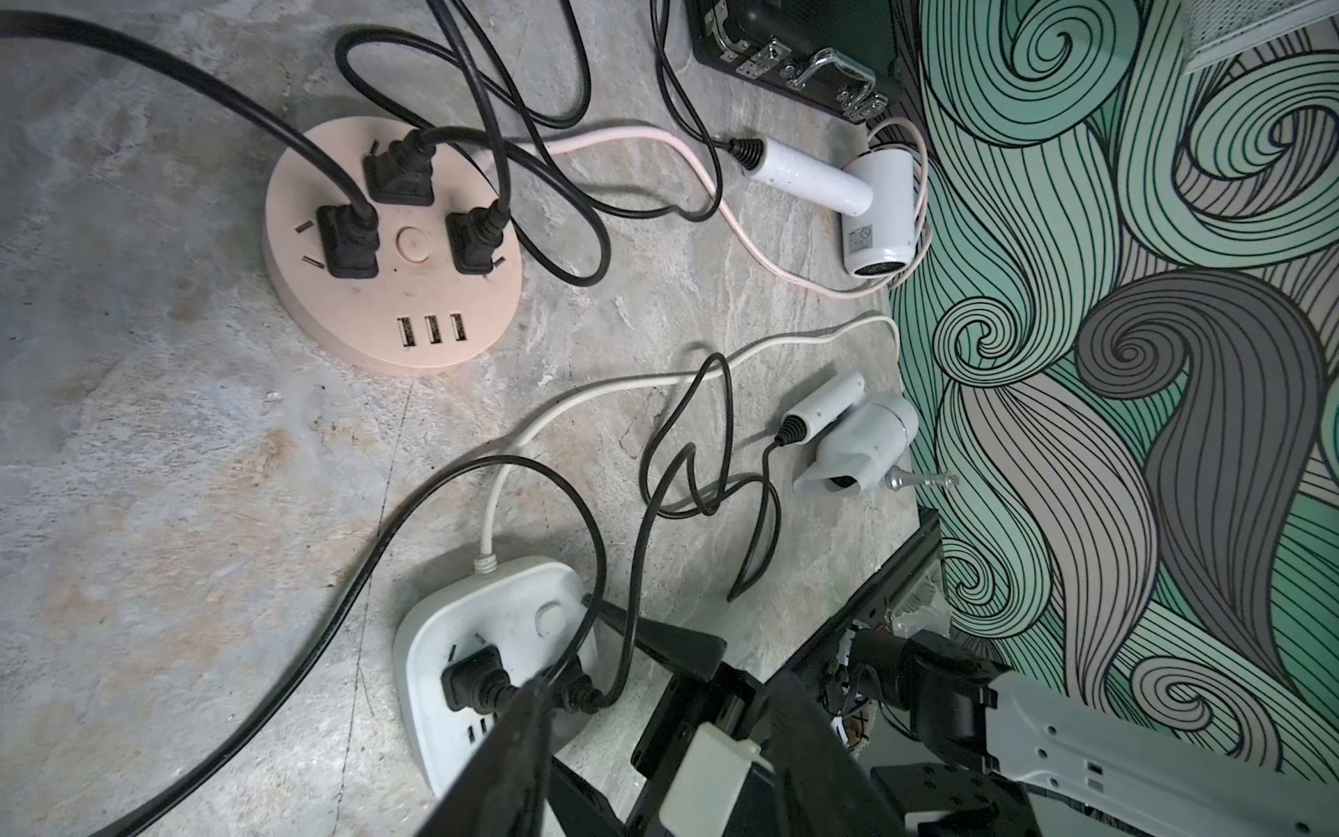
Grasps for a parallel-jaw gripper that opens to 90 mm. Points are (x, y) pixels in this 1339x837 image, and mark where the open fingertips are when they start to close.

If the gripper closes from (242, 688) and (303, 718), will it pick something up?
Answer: Yes

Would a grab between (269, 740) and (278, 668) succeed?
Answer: No

